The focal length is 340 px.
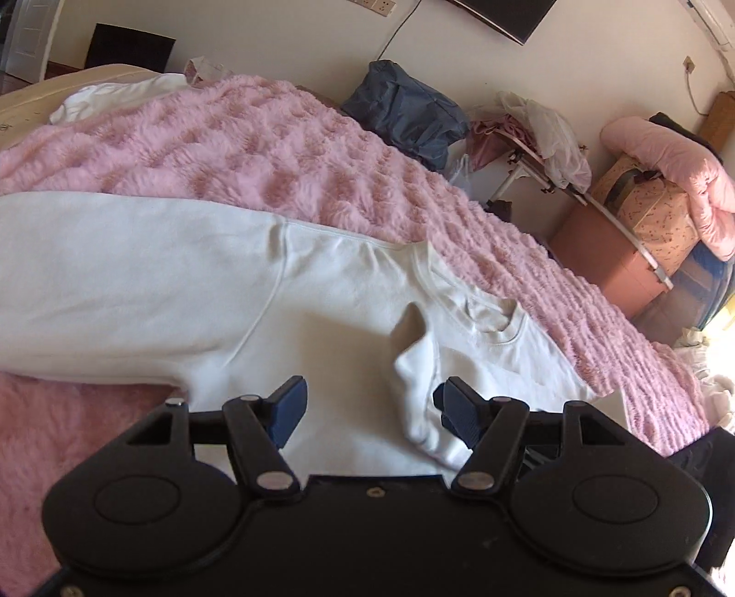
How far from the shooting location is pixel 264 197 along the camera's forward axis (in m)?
0.348

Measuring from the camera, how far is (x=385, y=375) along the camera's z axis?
27.0 cm

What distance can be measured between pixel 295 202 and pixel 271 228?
6.8 centimetres

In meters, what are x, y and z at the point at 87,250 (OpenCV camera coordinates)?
(-0.212, -0.035, 0.181)

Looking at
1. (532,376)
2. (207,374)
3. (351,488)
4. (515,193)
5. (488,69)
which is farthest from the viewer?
(515,193)

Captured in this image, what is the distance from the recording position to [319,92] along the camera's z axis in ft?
4.660

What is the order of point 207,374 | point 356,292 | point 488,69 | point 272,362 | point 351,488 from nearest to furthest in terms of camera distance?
point 351,488 < point 207,374 < point 272,362 < point 356,292 < point 488,69

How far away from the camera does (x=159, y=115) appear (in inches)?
12.95

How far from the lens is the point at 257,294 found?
0.844 ft

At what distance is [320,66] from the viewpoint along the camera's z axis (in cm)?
135.2

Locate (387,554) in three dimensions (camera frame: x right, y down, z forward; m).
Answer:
(0.001, 0.040, 0.043)

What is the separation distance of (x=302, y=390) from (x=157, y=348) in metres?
0.116

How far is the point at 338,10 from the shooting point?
3.896 ft

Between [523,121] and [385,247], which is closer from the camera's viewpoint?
[385,247]

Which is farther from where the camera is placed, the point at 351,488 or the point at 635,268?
the point at 635,268

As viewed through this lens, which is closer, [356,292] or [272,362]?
[272,362]

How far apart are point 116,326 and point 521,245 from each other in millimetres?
907

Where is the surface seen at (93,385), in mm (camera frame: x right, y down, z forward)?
(-166, 50, 143)

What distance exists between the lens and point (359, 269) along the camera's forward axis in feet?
1.173

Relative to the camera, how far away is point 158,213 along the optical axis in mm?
244

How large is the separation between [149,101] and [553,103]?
1.714 metres

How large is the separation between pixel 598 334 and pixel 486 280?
42.0 centimetres

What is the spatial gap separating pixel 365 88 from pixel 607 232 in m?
1.245
